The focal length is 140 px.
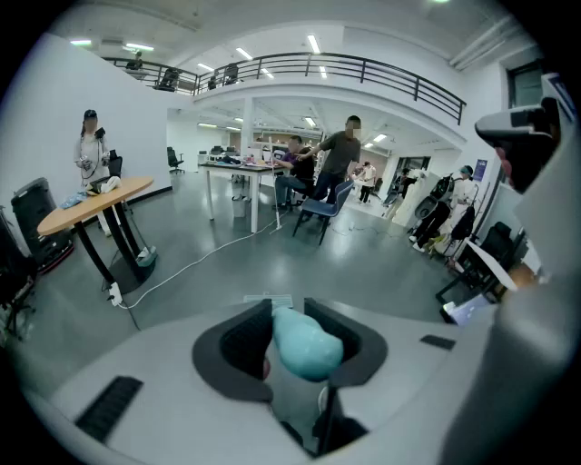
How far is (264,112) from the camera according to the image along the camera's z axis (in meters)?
3.832

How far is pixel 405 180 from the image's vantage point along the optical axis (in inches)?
106.25

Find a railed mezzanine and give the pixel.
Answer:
(363, 68)

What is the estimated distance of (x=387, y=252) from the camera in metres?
1.745

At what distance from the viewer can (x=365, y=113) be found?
109.37 inches

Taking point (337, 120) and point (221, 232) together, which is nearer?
point (221, 232)

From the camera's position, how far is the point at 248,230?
5.371ft

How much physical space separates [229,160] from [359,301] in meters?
1.914

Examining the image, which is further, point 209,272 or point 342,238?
point 342,238

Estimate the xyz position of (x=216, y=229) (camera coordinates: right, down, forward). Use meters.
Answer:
(-0.897, -0.031, 1.536)

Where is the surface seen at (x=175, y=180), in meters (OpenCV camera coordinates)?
(-3.420, -1.537, 3.221)

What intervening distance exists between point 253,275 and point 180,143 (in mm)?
5379

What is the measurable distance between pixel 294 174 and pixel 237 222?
48.22 inches

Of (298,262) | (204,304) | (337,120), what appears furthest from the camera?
(337,120)

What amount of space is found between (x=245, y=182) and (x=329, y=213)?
306.8 cm

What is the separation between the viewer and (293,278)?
44.19 inches

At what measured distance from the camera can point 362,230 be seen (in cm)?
225.0

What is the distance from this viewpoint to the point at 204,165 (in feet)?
4.381
